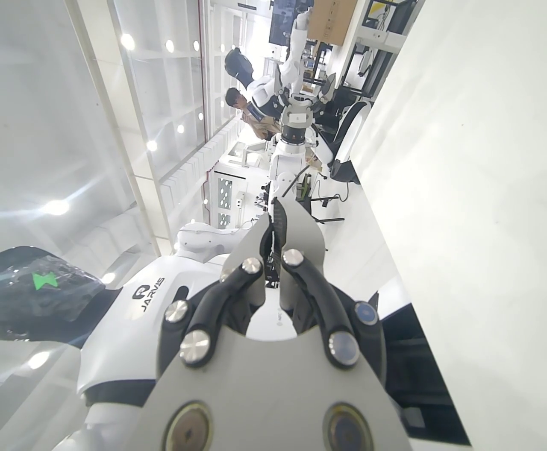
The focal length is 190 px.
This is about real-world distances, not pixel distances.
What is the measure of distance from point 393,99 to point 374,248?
1.15 metres

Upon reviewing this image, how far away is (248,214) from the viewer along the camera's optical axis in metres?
5.53

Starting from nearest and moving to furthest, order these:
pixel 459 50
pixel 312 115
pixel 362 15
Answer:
pixel 459 50 → pixel 312 115 → pixel 362 15

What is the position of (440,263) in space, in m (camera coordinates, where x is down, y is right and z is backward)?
(0.063, 0.190, -0.232)

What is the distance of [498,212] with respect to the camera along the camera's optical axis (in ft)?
0.62

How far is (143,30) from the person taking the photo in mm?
3034

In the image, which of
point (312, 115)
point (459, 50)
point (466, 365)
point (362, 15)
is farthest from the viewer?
point (362, 15)

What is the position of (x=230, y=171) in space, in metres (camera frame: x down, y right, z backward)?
(-1.099, -1.493, -5.214)

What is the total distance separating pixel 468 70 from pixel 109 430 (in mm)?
769

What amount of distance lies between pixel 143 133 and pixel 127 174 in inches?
30.44

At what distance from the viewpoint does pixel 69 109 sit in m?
2.64

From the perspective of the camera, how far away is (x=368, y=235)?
4.844 feet

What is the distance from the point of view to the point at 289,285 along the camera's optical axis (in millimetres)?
85

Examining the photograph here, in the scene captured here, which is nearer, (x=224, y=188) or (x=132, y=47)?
(x=132, y=47)

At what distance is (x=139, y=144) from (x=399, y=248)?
4083 millimetres

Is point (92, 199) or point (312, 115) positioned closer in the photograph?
point (312, 115)

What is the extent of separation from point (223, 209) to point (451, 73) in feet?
18.64

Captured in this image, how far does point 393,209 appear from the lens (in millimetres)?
343

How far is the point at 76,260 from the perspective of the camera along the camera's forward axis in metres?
3.06

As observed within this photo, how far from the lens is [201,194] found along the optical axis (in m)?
5.11

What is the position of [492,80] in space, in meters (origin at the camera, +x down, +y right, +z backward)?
(-0.152, 0.241, -0.221)

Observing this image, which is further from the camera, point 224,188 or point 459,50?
point 224,188

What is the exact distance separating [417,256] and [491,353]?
120 millimetres
